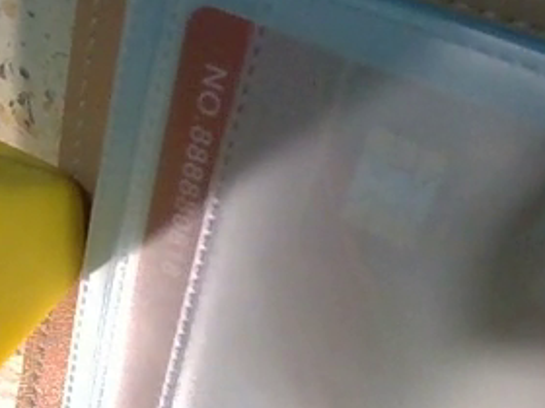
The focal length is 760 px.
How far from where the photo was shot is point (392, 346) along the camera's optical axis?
0.296 feet

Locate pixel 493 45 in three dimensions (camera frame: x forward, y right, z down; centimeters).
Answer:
(7.7, 2.1, -1.5)

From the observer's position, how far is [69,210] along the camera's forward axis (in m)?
0.104

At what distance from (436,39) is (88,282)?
0.061 metres

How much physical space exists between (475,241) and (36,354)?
79 mm

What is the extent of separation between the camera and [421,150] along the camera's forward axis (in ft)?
0.270

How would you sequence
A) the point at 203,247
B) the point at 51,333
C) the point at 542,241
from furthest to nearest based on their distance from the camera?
the point at 51,333 > the point at 203,247 > the point at 542,241

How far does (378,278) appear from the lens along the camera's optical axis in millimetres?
89

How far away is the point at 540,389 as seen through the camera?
82mm

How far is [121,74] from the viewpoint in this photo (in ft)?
0.325

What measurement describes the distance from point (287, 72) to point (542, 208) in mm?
31

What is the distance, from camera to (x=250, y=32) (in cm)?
8.9

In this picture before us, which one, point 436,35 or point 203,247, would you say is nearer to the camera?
point 436,35

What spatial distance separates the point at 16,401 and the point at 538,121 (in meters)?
0.103

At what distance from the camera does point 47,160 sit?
116mm

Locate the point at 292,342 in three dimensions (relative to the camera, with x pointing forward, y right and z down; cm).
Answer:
(9.7, 0.3, 1.8)

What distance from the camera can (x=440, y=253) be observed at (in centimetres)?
8.4

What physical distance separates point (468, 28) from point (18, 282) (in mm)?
61

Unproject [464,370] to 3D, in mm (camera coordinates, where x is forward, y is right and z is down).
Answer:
(86, 21, 19)

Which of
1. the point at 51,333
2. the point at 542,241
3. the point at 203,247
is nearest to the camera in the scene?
the point at 542,241

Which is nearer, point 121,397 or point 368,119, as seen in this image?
point 368,119

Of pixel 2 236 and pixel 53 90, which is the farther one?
pixel 53 90
